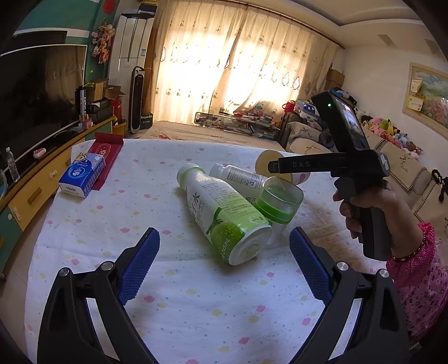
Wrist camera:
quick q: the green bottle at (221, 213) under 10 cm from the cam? Nope.
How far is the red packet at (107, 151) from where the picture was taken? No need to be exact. 26 cm.
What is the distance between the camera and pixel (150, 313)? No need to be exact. 11 cm.
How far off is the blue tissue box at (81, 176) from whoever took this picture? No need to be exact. 18 cm.
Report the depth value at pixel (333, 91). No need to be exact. 200 cm.
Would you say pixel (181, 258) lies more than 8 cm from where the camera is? Yep.
